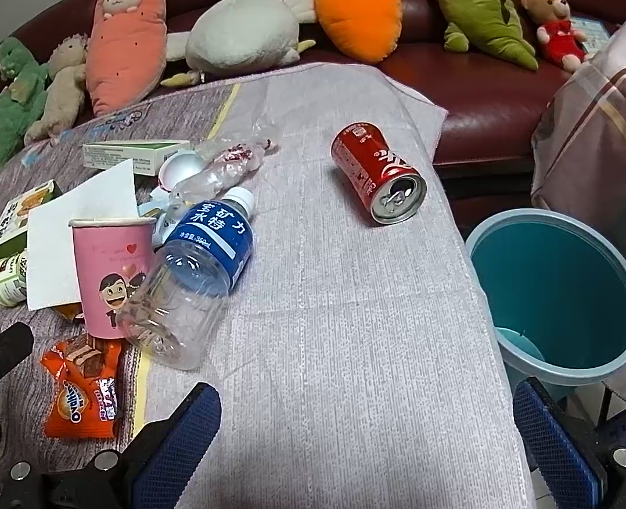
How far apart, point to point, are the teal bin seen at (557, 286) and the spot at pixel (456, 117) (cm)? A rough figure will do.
approximately 36 cm
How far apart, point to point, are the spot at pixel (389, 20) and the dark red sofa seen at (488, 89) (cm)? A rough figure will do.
approximately 35 cm
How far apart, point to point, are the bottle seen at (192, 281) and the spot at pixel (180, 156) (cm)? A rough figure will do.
approximately 19 cm
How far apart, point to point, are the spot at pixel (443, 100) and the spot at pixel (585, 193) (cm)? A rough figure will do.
approximately 35 cm
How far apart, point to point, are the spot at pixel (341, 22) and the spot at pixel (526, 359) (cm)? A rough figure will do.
approximately 88 cm
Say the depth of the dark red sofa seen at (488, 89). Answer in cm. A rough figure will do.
approximately 64 cm
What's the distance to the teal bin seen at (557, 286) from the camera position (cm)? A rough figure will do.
approximately 42 cm
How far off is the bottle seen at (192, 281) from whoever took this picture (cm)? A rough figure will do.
approximately 27 cm
